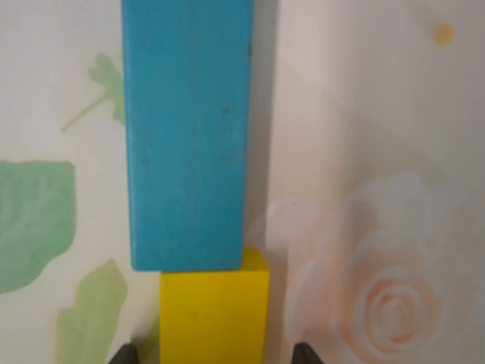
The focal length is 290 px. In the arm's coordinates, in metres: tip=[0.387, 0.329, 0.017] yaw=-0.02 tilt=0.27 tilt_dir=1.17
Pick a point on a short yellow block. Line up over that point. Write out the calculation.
Short yellow block: at (214, 343)
Going straight down, the gripper lands at: (217, 348)
Gap right in the image ≈ -0.002 m
Gap up in the image ≈ 0.011 m
Image right, in the arm's axes = (cos(yaw), sin(yaw)) = (cos(-0.02), sin(-0.02)) = (1.000, -0.020)
Image up, in the arm's axes = (-sin(yaw), cos(yaw)) = (0.020, 1.000)
Move = gap right · image right + gap up · image up = -0.002 · (1.000, -0.020) + 0.011 · (0.020, 1.000) = (-0.002, 0.011) m
Goal = tip + move = (0.387, 0.329) + (-0.002, 0.011) = (0.385, 0.340) m
Distance to move = √((-0.002)² + 0.011²) = 0.011 m
Lined up already (within 0.02 m)? 0.011 < 0.02, so yes
